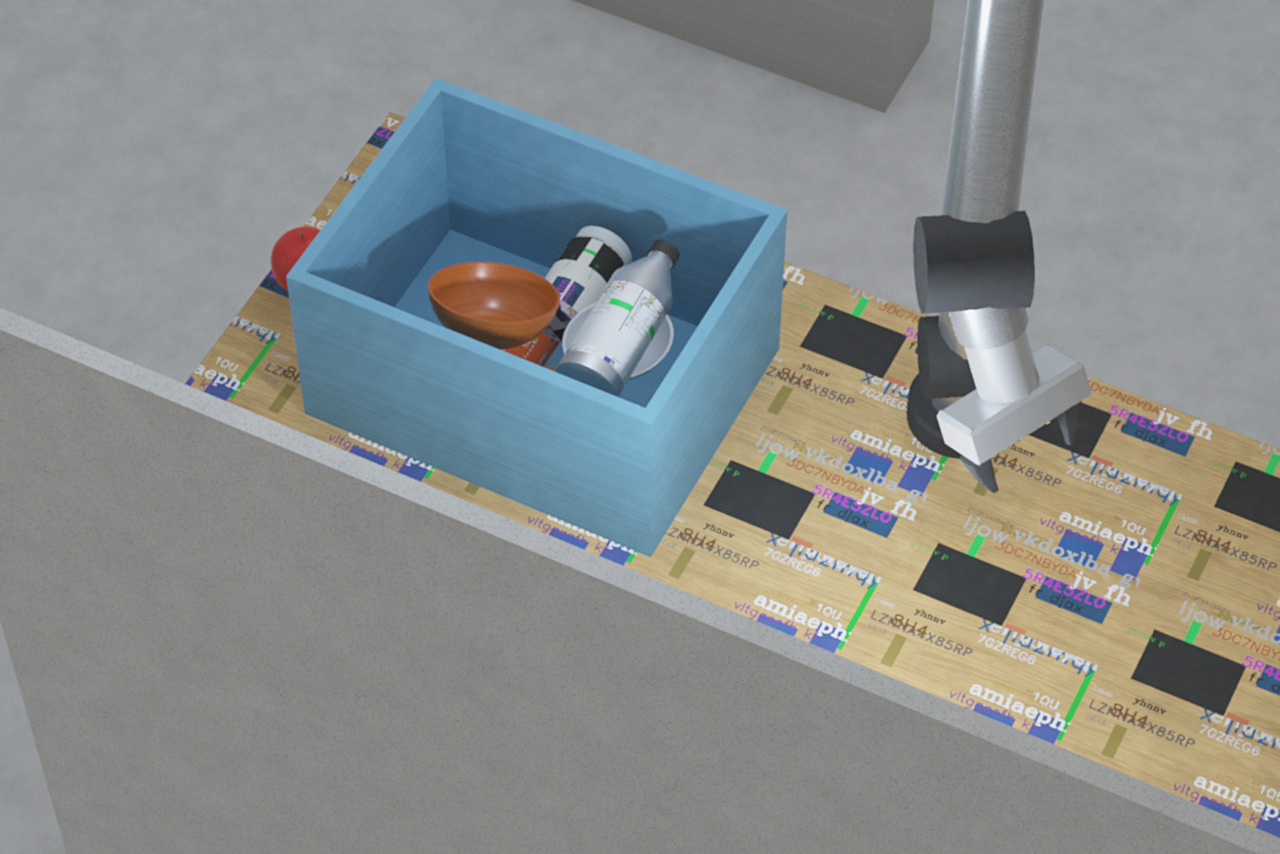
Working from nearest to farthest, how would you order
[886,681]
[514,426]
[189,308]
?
[886,681] → [514,426] → [189,308]

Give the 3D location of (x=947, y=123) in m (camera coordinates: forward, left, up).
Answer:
(4.623, -0.451, 0.445)

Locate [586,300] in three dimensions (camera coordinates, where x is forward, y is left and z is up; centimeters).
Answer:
(319.7, 5.4, 12.8)

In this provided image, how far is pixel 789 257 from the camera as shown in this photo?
14.648ft

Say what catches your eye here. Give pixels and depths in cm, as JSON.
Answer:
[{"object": "jar", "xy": [584, 273], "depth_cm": 320.7}]

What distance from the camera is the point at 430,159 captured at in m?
3.279

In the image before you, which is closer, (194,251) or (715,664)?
(715,664)

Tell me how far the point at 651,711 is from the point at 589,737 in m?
0.103

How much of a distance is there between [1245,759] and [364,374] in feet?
3.082

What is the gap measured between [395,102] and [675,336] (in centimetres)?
143.9

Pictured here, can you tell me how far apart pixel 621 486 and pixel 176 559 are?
0.467 meters

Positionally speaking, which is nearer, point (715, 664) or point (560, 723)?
point (715, 664)

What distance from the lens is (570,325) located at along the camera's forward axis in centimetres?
317.8

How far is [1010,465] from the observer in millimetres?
3218

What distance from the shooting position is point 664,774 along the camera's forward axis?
8.907 ft

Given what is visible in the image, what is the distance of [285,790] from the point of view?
3.094 meters

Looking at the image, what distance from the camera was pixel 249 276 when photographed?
444.1cm

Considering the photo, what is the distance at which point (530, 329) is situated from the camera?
3.113m
